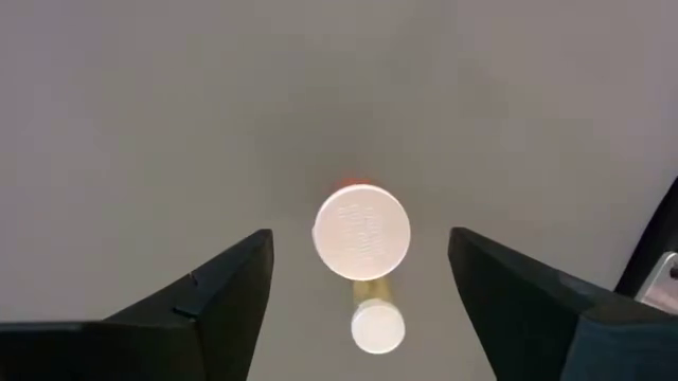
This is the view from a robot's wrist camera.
(1) How far away does the surface at x=541, y=51 sit from the point where this was shot?
Solution: 197 mm
(2) Does the camera see the surface at x=252, y=337 from a shorter distance than the surface at x=492, y=78? True or false?
Solution: True
(3) How far apart are the surface at x=252, y=337 and the surface at x=586, y=168 in real space, point to point?
Solution: 208 mm
(4) In this picture, how far from the camera is the surface at x=600, y=59?
Solution: 196 mm
(5) Is it the case that the surface at x=574, y=195 lies farther from the camera than the surface at x=329, y=215? True or false?
Solution: True
